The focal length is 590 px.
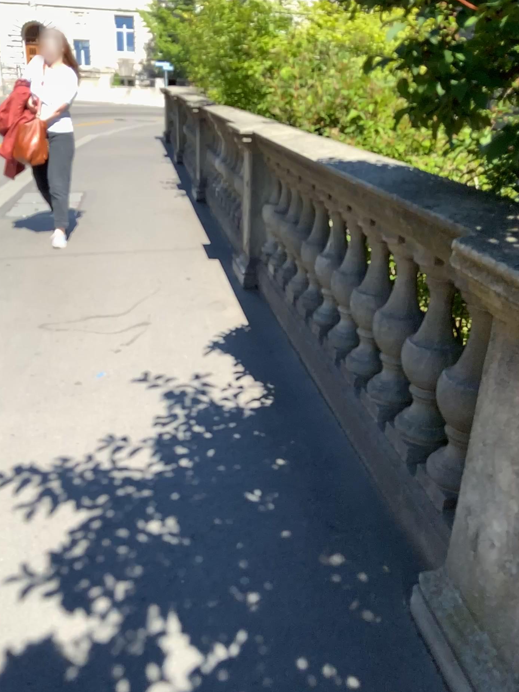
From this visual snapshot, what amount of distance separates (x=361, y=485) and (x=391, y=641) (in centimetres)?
67

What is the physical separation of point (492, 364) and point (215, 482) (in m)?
1.20

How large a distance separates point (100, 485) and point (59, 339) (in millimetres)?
1376

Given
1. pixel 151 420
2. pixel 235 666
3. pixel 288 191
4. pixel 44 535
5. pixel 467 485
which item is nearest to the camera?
pixel 467 485

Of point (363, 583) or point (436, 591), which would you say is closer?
point (436, 591)

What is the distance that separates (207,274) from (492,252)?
10.9ft

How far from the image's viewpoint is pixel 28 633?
5.16 feet

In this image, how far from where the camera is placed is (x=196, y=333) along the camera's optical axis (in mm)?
3388

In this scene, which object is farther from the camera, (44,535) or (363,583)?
(44,535)

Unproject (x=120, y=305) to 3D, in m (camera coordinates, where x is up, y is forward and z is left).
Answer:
(0.26, 3.74, 0.89)

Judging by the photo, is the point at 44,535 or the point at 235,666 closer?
the point at 235,666

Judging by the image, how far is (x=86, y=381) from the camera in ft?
9.34

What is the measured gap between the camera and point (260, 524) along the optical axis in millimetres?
1971

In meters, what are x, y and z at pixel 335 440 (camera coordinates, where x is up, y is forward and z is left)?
(-0.39, 2.43, -0.32)

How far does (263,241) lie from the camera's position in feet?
12.9

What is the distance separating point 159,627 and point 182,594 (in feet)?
0.40

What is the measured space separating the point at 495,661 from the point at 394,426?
34.7 inches

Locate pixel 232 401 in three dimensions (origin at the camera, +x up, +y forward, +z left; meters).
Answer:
(-0.25, 2.70, 0.12)

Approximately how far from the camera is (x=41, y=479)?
2162mm

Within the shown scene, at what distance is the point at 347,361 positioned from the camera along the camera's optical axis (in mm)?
2554

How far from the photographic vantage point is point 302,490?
7.01 feet

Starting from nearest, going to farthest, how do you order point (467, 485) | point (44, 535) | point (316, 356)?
point (467, 485) → point (44, 535) → point (316, 356)

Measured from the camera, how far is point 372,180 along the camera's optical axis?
77.8 inches
